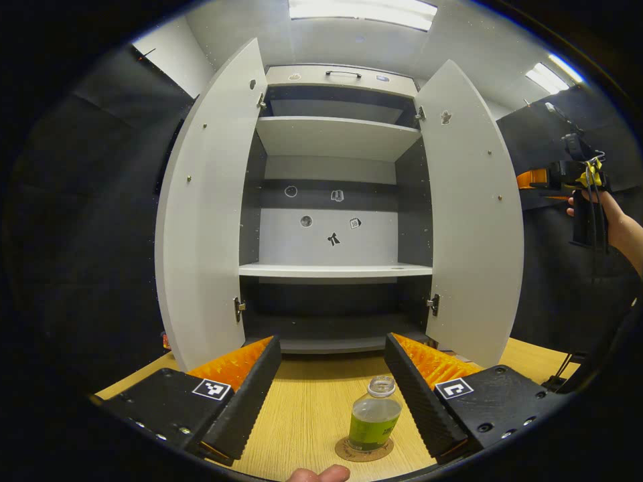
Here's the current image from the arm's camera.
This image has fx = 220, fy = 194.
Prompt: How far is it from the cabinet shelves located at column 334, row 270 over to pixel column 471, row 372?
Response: 40.5 centimeters

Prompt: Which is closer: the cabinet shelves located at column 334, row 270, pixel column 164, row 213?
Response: Pixel column 164, row 213

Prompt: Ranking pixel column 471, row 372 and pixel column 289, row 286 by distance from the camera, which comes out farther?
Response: Pixel column 289, row 286

